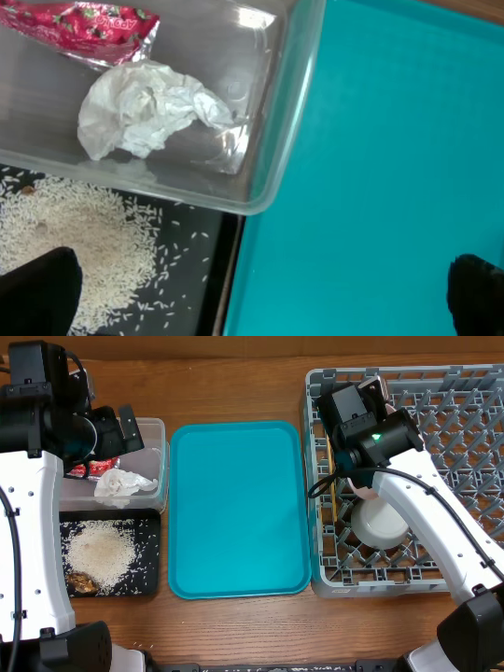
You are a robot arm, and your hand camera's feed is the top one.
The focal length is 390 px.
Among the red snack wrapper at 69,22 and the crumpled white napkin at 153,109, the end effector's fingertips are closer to the crumpled white napkin.
